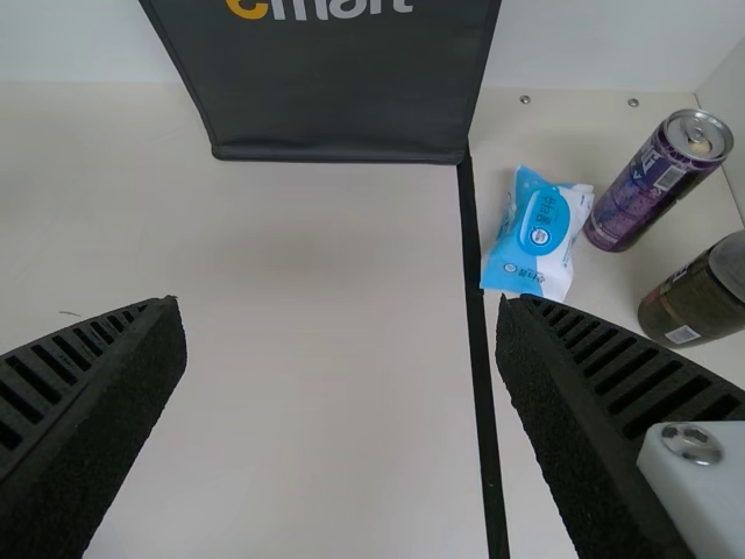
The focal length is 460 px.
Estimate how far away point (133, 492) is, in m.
0.39
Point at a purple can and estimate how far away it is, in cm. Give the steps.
Position in the image: (689, 146)
Opposite edges: (633, 158), (676, 201)
Span in the image = sqrt((676 - 633)**2 + (201 - 158)**2) = 61 px
Physical span ~ 5.4 cm
Depth = focal length * physical span / span in the image = 460 * 5.4 / 61 = 40.7 cm
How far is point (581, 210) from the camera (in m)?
0.47
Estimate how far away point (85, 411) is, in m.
0.07
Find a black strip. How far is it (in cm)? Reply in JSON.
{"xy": [472, 305], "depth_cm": 47.1}
